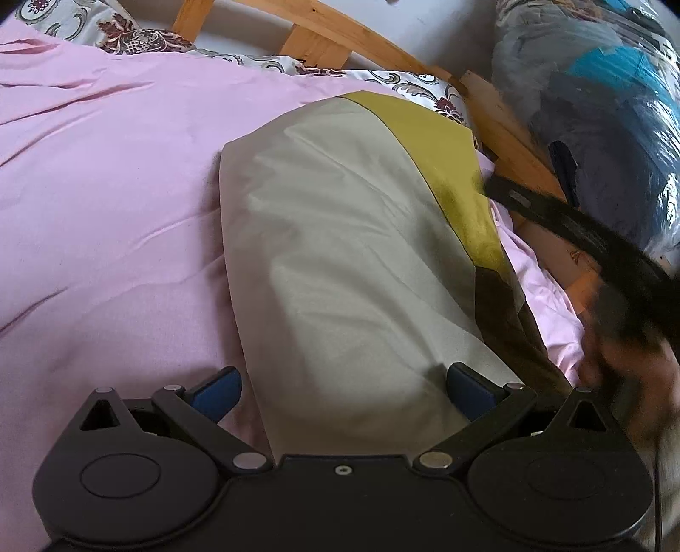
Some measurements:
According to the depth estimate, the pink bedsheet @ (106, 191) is 17.0cm from the camera.
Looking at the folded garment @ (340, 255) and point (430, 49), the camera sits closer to the folded garment @ (340, 255).
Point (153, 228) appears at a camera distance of 17.8cm.
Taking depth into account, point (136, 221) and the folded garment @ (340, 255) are 14.0cm apart.
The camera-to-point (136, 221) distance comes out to 17.3cm.
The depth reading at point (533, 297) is 29.1cm.
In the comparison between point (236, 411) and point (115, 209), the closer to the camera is point (236, 411).
